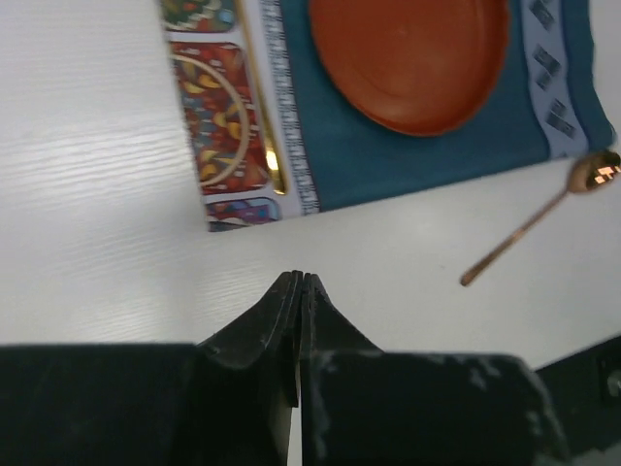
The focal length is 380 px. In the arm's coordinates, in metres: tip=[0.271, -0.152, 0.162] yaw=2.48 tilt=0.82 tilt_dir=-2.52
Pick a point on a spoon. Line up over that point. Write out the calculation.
Spoon: pixel (594, 170)
Going straight down, the gripper lands at: (252, 235)
Error right in the picture: about 0.340 m
Error up in the picture: about 0.058 m
Picture right, in the arm's axes = (cos(yaw), sin(yaw)) = (cos(2.48), sin(2.48)) = (-0.789, 0.614)
Picture up, in the arm's axes = (-sin(yaw), cos(yaw)) = (-0.614, -0.789)
Move = error right * picture right + error up * picture up = 0.340 * (-0.789, 0.614) + 0.058 * (-0.614, -0.789) = (-0.304, 0.163) m
Target = tip + move = (0.271, -0.152) + (-0.304, 0.163) = (-0.033, 0.011) m
Distance to move = sqrt((-0.304)^2 + 0.163^2) = 0.345 m
Lined up before moving (within 0.02 m)? 0.345 >= 0.02, so no
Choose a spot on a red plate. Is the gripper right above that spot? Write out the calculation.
Red plate: pixel (417, 63)
Going straight down, the gripper lands at: (252, 235)
Error right in the picture: about 0.139 m
Error up in the picture: about 0.142 m
Picture right, in the arm's axes = (cos(yaw), sin(yaw)) = (cos(2.48), sin(2.48)) = (-0.789, 0.614)
Picture up, in the arm's axes = (-sin(yaw), cos(yaw)) = (-0.614, -0.789)
Move = error right * picture right + error up * picture up = 0.139 * (-0.789, 0.614) + 0.142 * (-0.614, -0.789) = (-0.197, -0.027) m
Target = tip + move = (0.271, -0.152) + (-0.197, -0.027) = (0.074, -0.179) m
Distance to move = sqrt((-0.197)^2 + (-0.027)^2) = 0.199 m
Lined up (within 0.02 m)? 0.199 >= 0.02, so no
